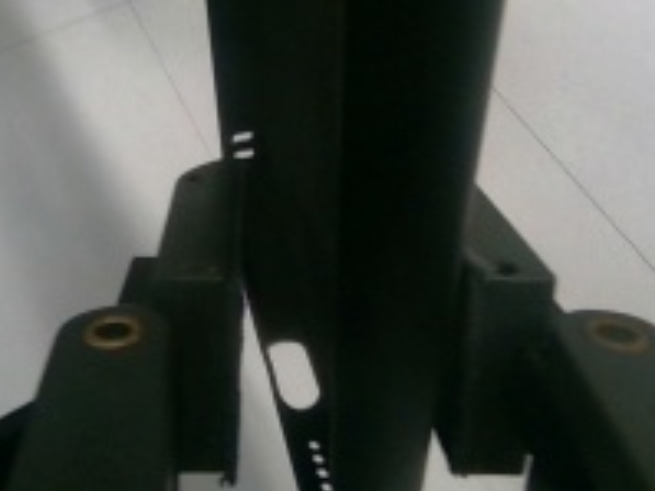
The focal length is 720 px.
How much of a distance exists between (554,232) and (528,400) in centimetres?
13.9

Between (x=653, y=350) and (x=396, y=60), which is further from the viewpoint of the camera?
(x=653, y=350)

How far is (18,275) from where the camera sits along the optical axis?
8.18 inches

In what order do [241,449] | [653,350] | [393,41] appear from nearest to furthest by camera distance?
[393,41] < [653,350] < [241,449]

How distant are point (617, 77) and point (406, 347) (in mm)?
198

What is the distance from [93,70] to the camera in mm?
246

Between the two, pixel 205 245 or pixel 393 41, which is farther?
pixel 205 245

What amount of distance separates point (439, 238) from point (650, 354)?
27 mm

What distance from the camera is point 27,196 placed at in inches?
8.73

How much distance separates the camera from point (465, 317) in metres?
0.08

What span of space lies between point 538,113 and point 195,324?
0.18 meters

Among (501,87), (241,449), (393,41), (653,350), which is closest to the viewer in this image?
(393,41)

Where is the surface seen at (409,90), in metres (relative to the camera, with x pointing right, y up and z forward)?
(0.006, 0.012, 0.054)

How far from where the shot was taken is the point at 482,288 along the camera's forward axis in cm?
7.8

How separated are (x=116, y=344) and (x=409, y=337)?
0.095 ft

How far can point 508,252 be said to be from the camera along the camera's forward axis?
0.276ft

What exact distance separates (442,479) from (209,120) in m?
0.13

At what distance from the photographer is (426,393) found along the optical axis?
0.246ft

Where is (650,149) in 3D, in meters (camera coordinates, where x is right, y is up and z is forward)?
(0.096, 0.029, 0.223)

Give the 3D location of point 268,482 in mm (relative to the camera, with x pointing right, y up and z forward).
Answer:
(-15, -58, 179)

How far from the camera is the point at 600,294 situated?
0.20 m

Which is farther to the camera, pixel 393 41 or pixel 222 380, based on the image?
pixel 222 380

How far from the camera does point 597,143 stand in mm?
225
